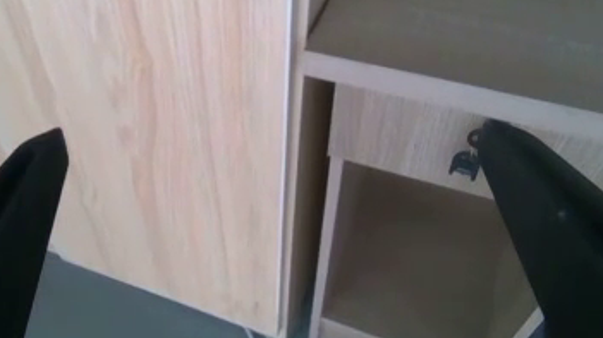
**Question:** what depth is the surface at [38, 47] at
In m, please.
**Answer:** 0.57 m

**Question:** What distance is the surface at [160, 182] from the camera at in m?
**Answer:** 0.69 m

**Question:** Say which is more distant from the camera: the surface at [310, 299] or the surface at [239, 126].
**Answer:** The surface at [310, 299]

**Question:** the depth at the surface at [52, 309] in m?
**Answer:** 0.99 m

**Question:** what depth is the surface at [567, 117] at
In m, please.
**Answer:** 0.47 m

